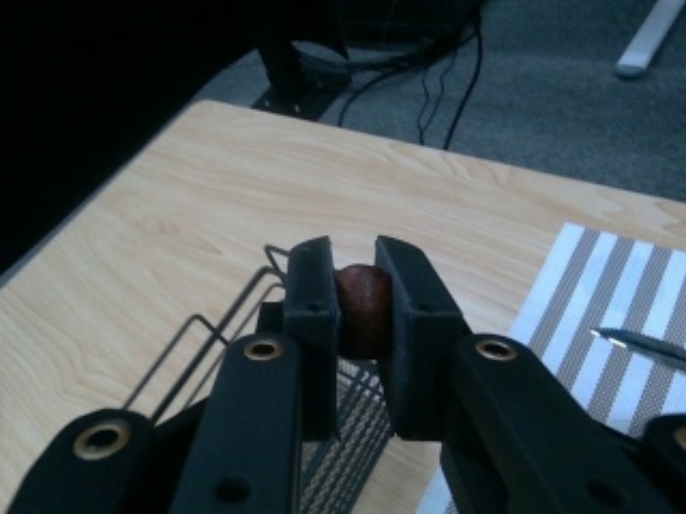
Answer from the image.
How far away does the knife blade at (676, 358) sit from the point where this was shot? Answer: Depth: 0.302 meters.
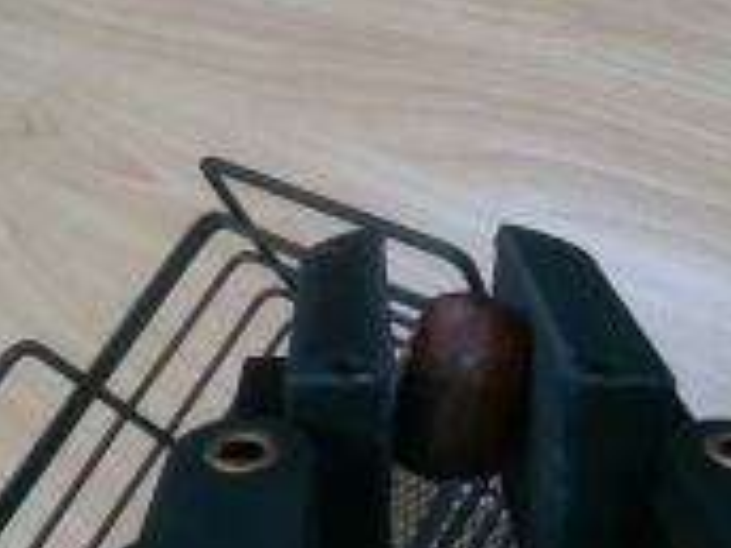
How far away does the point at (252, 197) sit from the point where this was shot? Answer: Depth: 0.381 meters.
